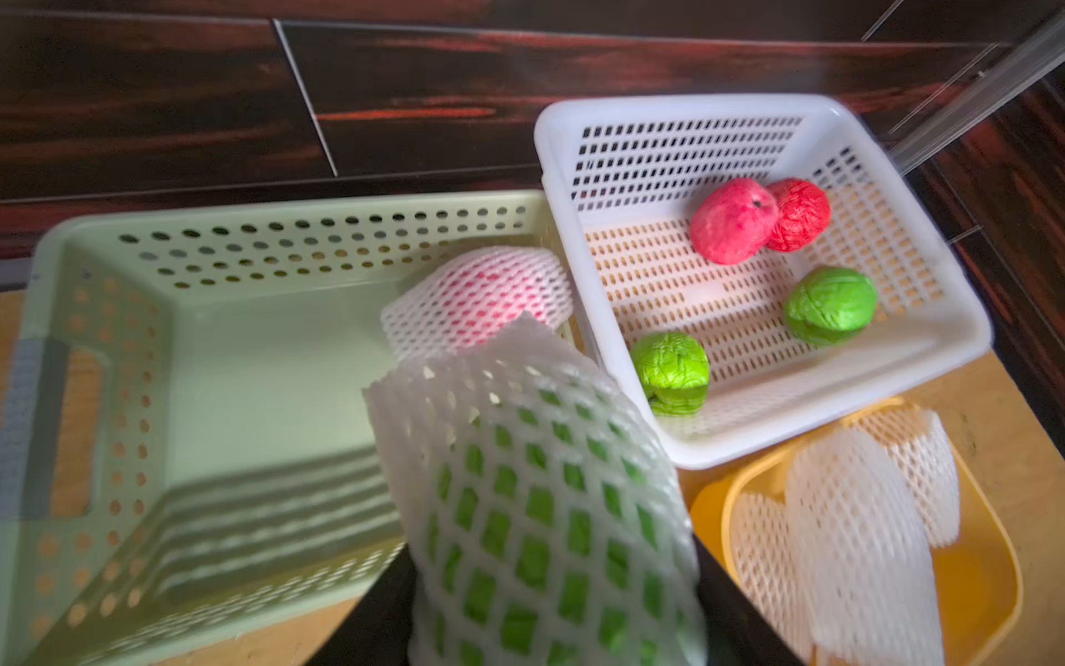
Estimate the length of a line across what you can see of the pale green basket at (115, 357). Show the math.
Actual size ≈ 20.5 cm
Opposite edges: (269, 205), (289, 618)
Size in pixels = sqrt((289 - 269)^2 + (618 - 205)^2) = 413 px
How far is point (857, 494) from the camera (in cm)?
23.9
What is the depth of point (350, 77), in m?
0.220
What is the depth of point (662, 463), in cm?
7.7
